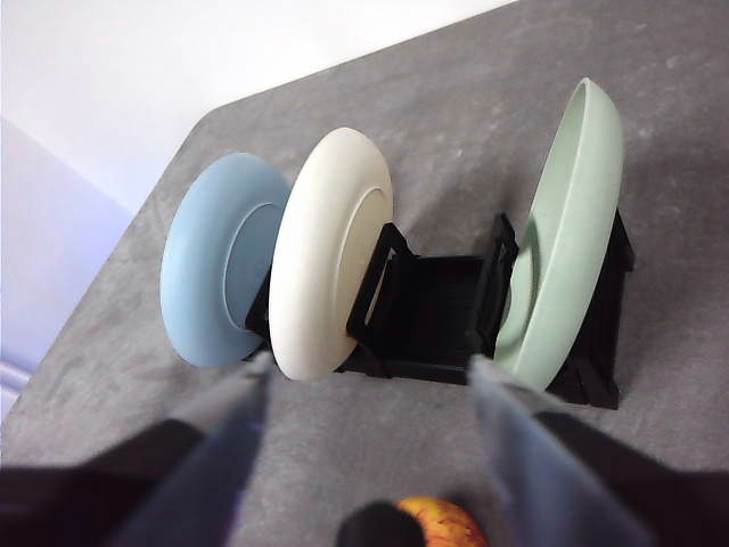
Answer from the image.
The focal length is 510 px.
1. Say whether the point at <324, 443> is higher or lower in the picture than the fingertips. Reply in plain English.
The point at <324, 443> is lower in the picture.
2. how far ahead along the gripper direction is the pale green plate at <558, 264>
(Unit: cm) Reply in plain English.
The forward distance from the fingertips along the gripper's axis to the pale green plate at <558, 264> is 9.3 cm.
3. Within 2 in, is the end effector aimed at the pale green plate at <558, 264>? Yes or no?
No.
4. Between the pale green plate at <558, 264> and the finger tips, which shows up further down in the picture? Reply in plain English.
In the picture, the finger tips appear further down.
